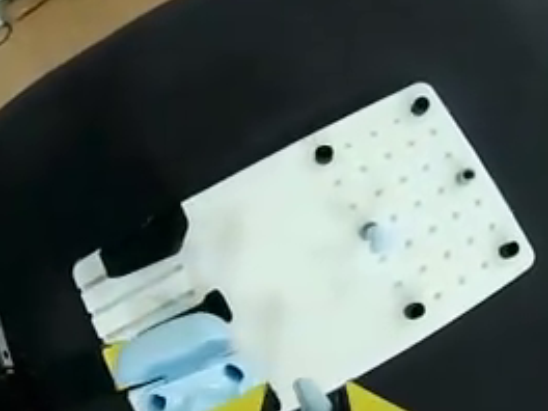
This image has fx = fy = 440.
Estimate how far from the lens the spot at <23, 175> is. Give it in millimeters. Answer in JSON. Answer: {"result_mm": 328}
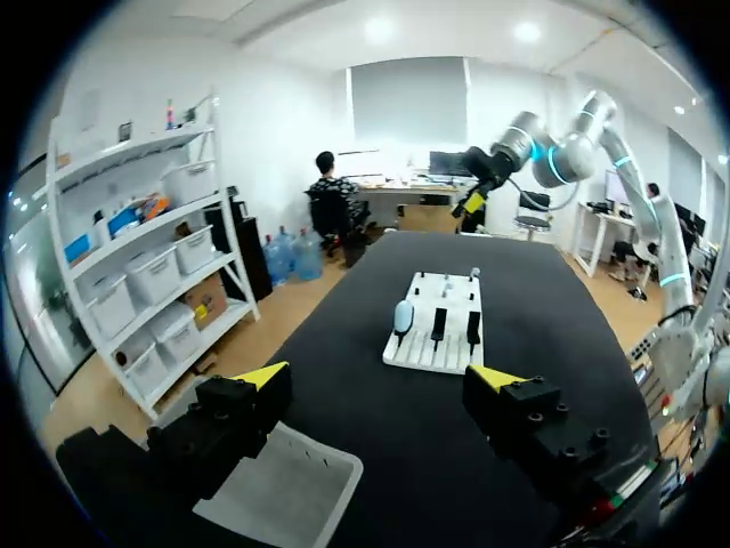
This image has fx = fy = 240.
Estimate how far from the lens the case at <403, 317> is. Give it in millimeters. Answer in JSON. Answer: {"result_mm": 382}
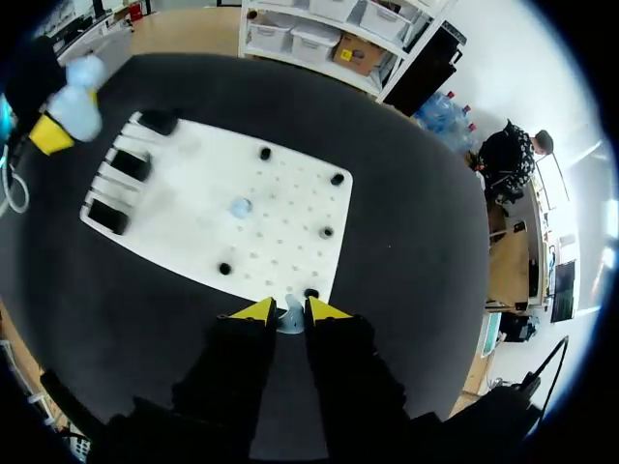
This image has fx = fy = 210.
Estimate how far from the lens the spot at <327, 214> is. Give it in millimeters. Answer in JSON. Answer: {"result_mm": 206}
